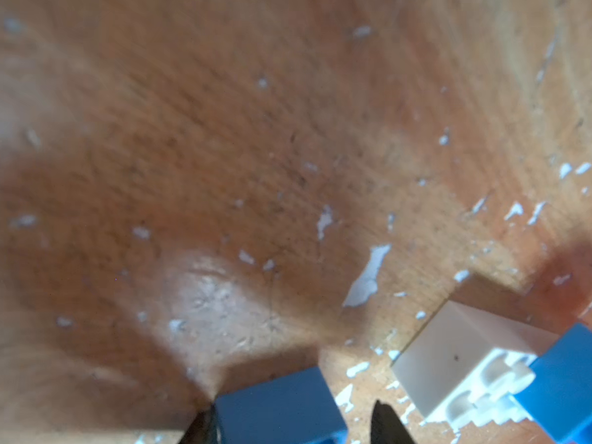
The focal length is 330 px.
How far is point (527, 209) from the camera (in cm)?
9.7
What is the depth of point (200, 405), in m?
0.090
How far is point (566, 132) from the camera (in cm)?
8.5
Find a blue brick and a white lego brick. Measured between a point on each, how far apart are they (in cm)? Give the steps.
Blue brick: at (284, 431), depth ≈ 8.5 cm
White lego brick: at (459, 371), depth ≈ 10.2 cm
Gap across the image ≈ 5.4 cm
Depth gap = 10.2 - 8.5 = 1.7 cm
Total distance = sqrt(gap across the image^2 + depth gap^2) = sqrt(5.4^2 + 1.7^2) = 5.7 cm
